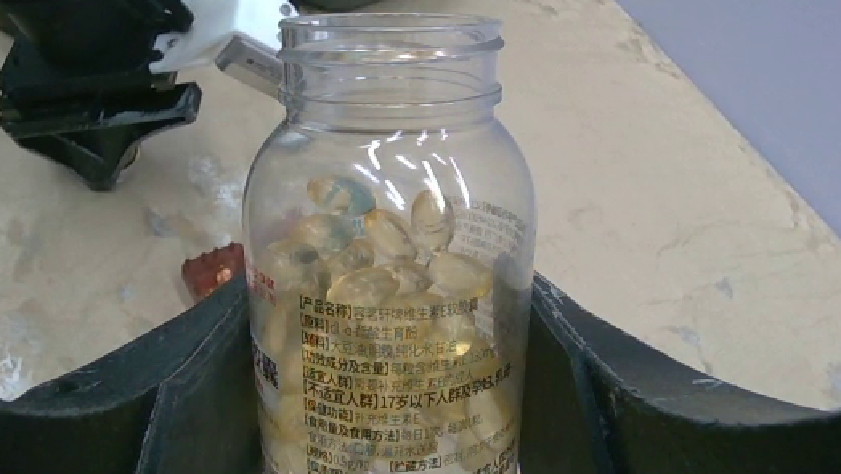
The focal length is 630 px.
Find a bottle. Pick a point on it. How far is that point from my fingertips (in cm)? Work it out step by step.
Where the fingertips would meet: at (391, 272), depth ≈ 14.9 cm
Bottle: at (385, 171), depth ≈ 8.8 cm
Ahead = object depth − fingertip depth = 8.8 − 14.9 = -6.1 cm
Right of the fingertips ≈ 0.0 cm
Down from the fingertips ≈ -2.1 cm
Total distance = √(ahead² + right² + down²) = √((-6.1)² + 0.0² + (-2.1)²) = 6.5 cm
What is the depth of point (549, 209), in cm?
50.1
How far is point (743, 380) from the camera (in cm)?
46.5
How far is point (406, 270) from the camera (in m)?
0.089
